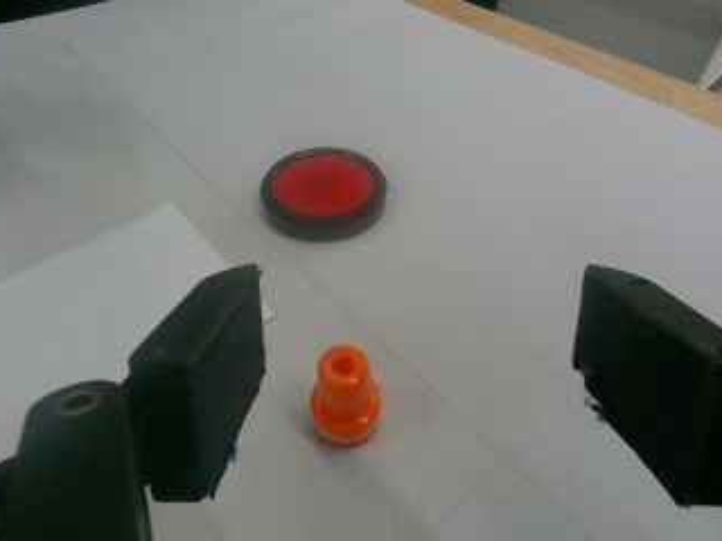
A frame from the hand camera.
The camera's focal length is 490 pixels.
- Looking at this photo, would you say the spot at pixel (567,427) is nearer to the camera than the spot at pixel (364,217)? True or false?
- True
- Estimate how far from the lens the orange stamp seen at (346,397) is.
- 16.5 centimetres
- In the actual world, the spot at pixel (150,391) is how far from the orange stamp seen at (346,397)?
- 10.3 centimetres
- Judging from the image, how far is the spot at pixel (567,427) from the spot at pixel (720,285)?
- 12.1 centimetres
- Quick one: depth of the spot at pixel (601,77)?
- 41.6 centimetres
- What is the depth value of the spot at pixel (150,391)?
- 6.8 centimetres
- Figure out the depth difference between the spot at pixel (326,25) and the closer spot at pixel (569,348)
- 23.7 centimetres
